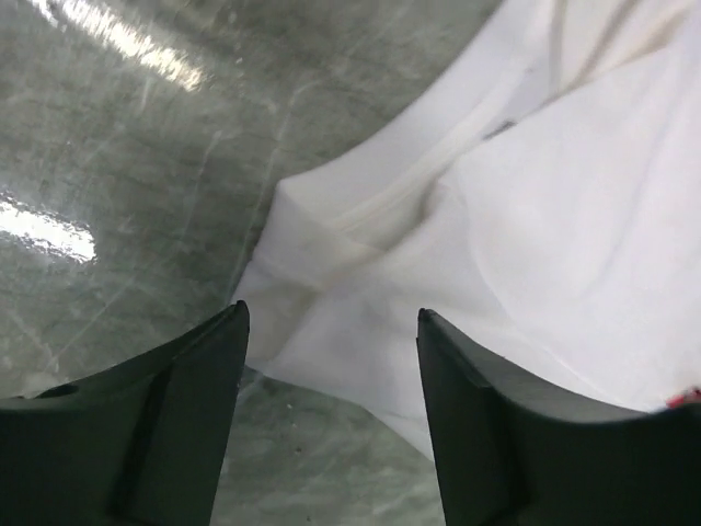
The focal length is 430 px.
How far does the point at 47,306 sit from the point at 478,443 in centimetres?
14.4

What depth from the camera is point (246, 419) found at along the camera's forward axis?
0.19 metres

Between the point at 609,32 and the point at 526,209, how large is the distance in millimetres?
94

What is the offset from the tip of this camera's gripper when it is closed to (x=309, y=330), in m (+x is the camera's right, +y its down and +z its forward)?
(-0.011, 0.010, 0.038)

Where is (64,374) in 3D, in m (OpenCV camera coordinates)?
(-0.103, 0.039, 0.153)

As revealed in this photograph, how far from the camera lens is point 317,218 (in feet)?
0.57

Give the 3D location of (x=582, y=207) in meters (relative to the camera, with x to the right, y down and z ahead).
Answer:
(0.127, -0.032, 0.232)

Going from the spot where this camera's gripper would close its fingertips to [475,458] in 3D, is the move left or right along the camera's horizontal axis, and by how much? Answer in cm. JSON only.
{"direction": "right", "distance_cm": 3.0}

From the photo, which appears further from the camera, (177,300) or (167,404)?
(177,300)

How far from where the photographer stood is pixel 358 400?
208mm

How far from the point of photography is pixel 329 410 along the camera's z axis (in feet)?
0.67

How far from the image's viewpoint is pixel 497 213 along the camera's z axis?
8.28 inches

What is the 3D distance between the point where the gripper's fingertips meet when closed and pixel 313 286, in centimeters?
3.5

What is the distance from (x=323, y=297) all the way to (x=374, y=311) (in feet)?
0.09

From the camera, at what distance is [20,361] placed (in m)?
0.15

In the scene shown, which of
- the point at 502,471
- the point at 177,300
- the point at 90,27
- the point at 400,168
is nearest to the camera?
the point at 502,471

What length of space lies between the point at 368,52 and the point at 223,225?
8.6cm

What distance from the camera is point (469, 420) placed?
0.09m

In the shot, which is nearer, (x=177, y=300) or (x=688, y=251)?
(x=177, y=300)

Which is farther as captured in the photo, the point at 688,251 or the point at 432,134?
the point at 688,251

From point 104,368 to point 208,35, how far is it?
124 mm

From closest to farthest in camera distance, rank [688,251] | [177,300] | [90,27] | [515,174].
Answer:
[90,27], [177,300], [515,174], [688,251]

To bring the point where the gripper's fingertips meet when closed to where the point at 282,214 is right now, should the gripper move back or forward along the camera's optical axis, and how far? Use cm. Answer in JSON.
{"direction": "forward", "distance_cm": 1.9}

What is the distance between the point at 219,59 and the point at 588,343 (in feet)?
0.84

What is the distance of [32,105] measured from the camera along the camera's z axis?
129 mm

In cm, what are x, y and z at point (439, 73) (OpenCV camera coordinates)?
(3.8, -8.0, 17.8)

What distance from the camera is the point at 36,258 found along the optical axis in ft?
0.46
